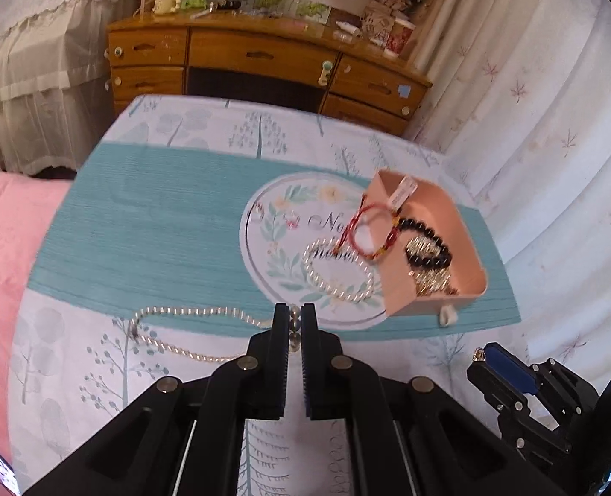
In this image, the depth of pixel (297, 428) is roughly 6.9 inches.
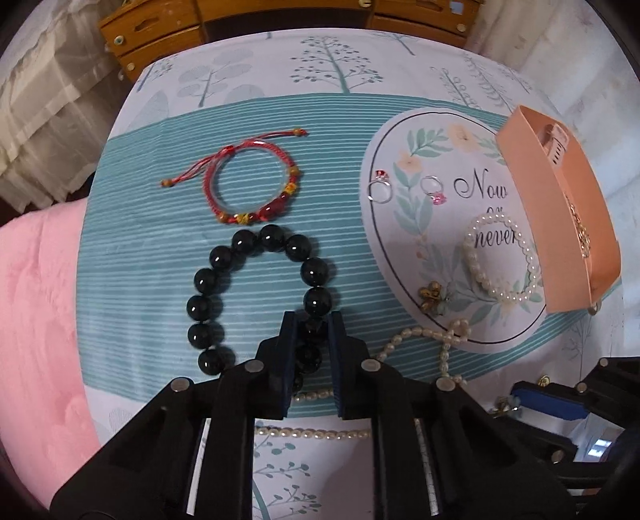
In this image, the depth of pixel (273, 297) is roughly 5.2 inches.
